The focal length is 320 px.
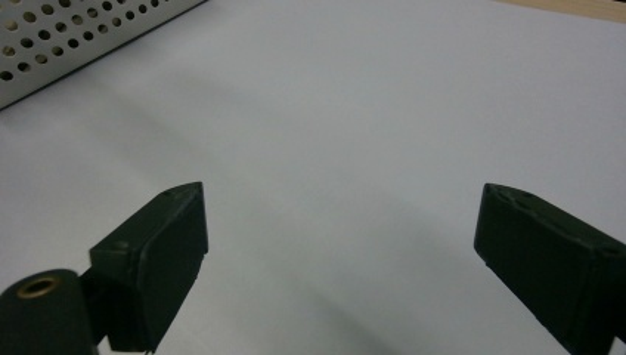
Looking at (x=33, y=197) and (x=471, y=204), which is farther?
(x=33, y=197)

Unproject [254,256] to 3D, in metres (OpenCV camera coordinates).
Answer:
(-0.032, 0.044, 0.179)

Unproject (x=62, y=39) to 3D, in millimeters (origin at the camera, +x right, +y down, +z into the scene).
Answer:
(-228, -126, 291)

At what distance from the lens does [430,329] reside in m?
0.148

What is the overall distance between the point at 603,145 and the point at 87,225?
12.92 inches

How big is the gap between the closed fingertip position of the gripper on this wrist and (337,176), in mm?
94

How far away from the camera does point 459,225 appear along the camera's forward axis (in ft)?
0.581

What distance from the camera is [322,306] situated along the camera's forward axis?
159 mm

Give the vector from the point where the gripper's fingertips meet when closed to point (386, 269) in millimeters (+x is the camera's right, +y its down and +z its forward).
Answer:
(30, 42, 55)

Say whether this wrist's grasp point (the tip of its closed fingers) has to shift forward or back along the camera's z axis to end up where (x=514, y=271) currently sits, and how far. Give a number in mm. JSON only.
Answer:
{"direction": "back", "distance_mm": 32}

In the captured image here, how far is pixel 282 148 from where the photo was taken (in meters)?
0.225

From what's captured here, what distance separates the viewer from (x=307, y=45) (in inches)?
11.83

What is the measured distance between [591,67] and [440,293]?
221 mm

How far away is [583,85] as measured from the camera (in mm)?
231

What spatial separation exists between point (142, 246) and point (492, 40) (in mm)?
312

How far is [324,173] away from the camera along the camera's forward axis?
0.682 ft

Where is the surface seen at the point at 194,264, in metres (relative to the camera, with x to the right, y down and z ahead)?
(-0.030, 0.022, 0.081)

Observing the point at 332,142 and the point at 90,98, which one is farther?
the point at 90,98

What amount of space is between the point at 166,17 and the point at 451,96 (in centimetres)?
30.9

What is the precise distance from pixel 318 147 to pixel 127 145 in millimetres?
146

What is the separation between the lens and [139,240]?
6.3 centimetres

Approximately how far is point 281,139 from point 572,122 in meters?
0.197

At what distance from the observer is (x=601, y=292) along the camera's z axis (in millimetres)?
61

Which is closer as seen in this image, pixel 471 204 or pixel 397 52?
pixel 471 204

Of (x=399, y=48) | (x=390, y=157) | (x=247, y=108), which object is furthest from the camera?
(x=399, y=48)

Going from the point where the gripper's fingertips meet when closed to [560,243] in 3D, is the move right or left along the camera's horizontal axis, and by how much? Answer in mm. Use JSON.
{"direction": "right", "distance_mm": 44}

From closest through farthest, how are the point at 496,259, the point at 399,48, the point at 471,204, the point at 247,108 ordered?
the point at 496,259 < the point at 471,204 < the point at 247,108 < the point at 399,48
